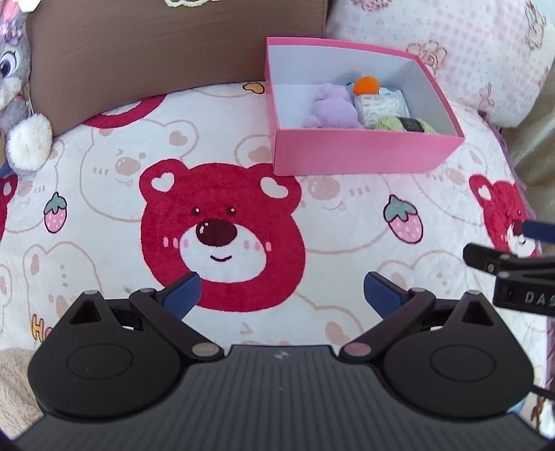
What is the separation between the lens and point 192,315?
293 mm

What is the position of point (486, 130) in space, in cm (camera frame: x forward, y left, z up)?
(45.8, -50.4, 20.8)

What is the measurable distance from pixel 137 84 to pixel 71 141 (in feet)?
0.60

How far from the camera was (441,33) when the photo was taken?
0.33 metres

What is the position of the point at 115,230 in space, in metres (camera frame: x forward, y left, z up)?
(0.328, 0.243, -0.022)

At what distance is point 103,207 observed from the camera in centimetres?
34.1

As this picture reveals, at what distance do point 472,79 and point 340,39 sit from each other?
325 mm

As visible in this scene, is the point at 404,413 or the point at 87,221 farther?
the point at 87,221

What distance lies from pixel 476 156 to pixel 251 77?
1.593 feet

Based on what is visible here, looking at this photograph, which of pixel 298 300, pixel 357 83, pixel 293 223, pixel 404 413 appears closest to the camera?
pixel 404 413

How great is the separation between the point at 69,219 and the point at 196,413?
441 millimetres

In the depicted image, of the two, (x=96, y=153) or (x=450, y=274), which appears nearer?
(x=450, y=274)

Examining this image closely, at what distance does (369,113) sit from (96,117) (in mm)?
517

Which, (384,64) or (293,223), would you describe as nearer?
(293,223)

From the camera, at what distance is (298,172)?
0.37m

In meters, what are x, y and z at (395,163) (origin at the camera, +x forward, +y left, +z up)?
(0.364, -0.177, 0.080)

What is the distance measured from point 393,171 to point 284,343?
0.30 metres

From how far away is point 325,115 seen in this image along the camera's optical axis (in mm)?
382

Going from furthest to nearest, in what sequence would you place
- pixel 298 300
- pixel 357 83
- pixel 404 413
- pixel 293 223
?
pixel 357 83
pixel 293 223
pixel 298 300
pixel 404 413

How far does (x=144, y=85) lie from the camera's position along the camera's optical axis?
38.3 centimetres

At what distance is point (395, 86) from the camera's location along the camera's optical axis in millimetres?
450

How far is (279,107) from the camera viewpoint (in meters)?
0.42

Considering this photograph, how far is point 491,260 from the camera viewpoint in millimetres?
132
